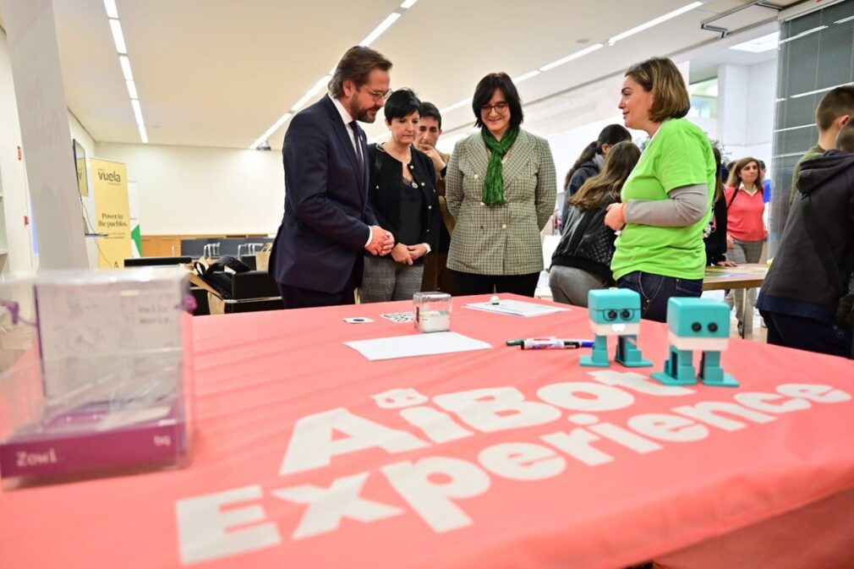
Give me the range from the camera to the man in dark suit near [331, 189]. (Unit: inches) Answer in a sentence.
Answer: The distance from the camera to the man in dark suit near [331, 189] is 81.4 in.
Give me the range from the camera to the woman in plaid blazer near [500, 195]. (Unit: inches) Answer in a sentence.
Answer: The distance from the camera to the woman in plaid blazer near [500, 195] is 96.2 in.
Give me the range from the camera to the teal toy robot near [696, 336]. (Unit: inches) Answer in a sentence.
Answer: The distance from the camera to the teal toy robot near [696, 336] is 44.9 in.
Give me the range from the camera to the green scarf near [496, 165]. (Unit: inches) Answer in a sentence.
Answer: The distance from the camera to the green scarf near [496, 165] is 96.5 in.
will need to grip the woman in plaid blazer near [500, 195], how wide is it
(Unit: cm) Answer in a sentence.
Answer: The woman in plaid blazer near [500, 195] is roughly 39.8 cm across.
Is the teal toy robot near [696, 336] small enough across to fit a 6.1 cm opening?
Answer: no
